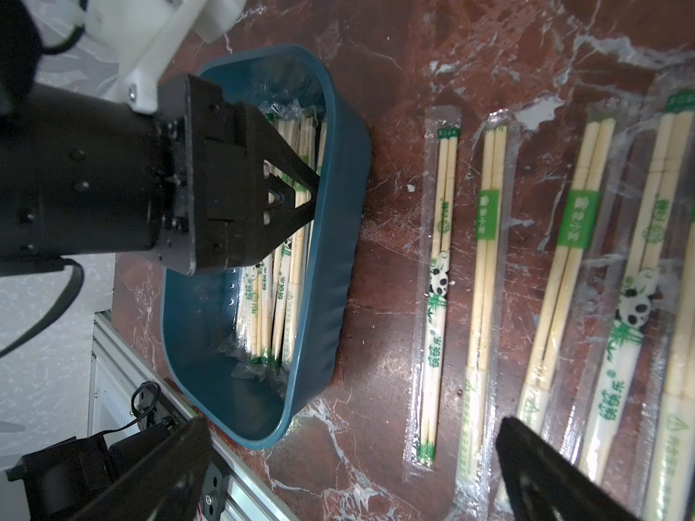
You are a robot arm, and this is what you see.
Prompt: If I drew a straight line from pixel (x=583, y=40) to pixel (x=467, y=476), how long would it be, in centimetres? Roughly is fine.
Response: 23

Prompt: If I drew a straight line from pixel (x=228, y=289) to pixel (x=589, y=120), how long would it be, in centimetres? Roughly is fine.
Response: 30

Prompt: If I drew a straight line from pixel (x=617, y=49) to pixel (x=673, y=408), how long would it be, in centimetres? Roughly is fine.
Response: 16

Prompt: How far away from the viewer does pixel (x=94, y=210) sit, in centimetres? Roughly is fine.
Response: 10

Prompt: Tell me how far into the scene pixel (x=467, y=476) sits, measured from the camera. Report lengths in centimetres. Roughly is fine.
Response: 18

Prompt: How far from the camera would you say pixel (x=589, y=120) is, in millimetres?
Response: 142

